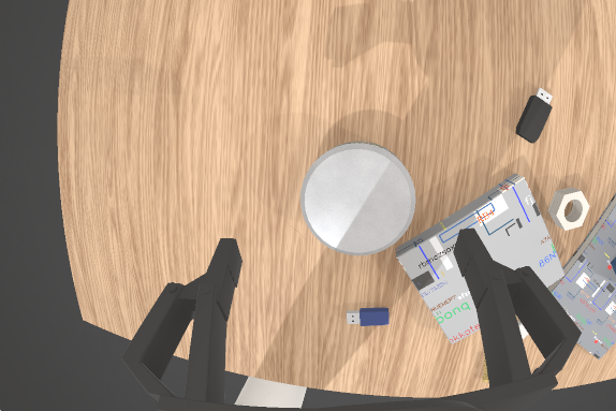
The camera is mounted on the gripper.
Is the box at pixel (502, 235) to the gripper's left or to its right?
right

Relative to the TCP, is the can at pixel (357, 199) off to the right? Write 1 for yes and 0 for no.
1

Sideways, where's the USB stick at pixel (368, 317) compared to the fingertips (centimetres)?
right by 2.7

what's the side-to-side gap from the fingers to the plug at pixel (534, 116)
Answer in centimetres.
right by 16.0

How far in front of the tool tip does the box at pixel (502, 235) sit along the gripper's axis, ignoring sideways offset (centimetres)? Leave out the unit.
6.5

